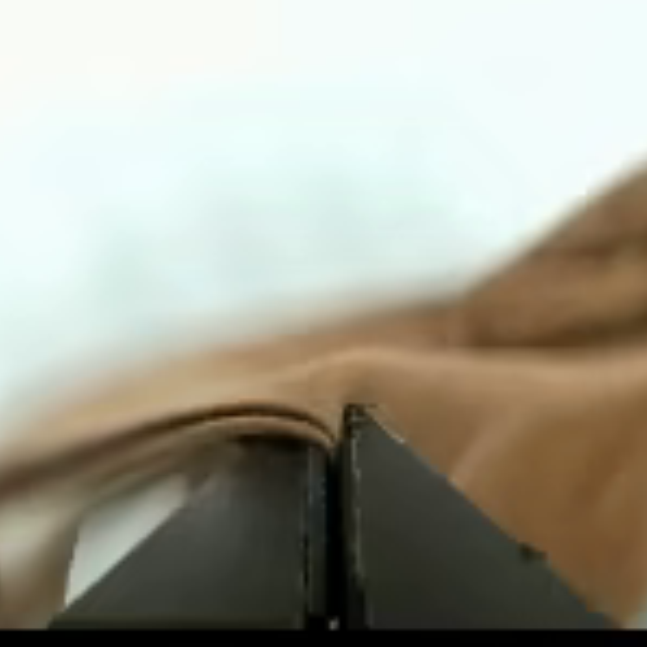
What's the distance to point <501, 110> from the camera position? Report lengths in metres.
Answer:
0.760 m
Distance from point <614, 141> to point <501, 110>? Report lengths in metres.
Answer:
0.114 m
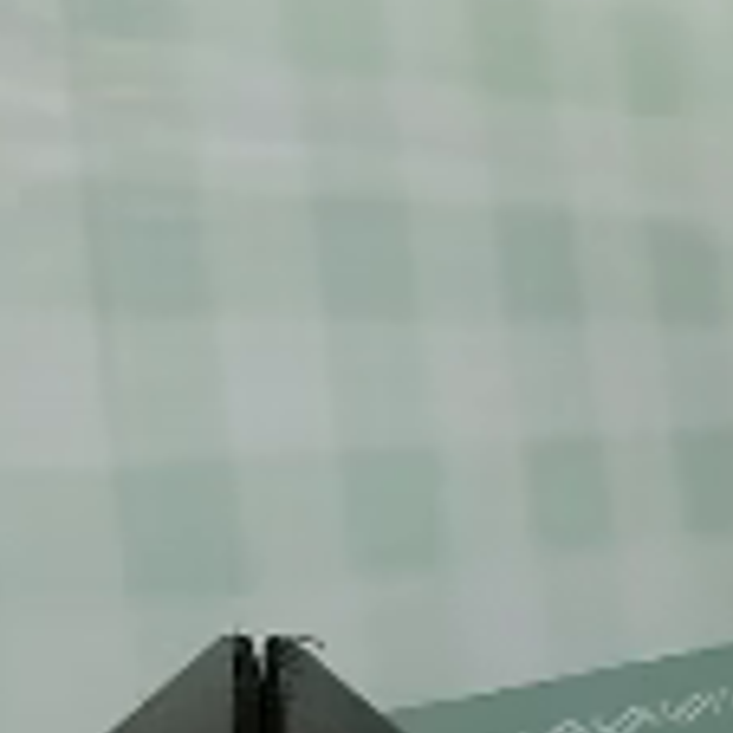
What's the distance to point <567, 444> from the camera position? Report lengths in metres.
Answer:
0.510 m
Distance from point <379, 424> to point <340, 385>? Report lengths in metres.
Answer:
0.018 m
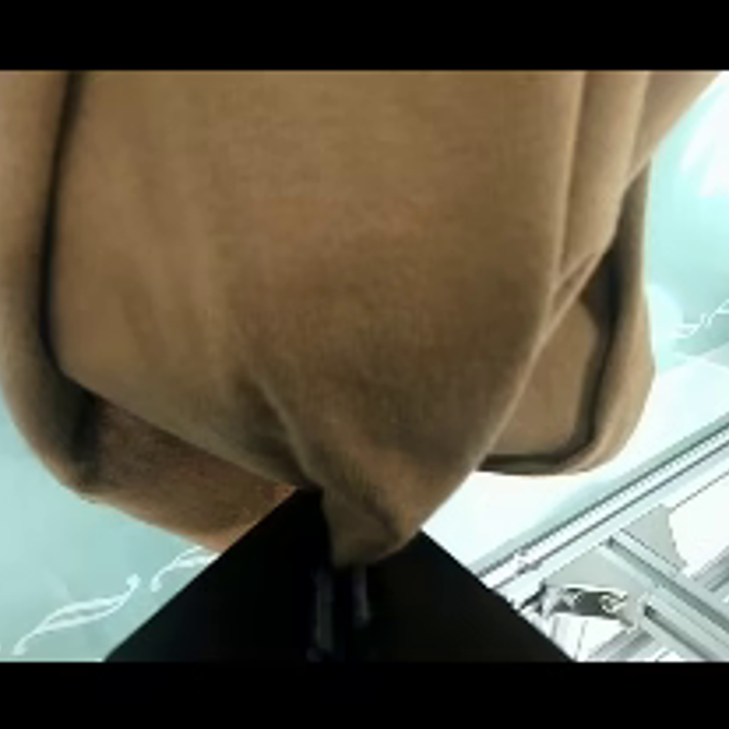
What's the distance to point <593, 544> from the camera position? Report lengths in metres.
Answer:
0.363 m
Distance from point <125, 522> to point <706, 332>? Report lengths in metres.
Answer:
0.250 m
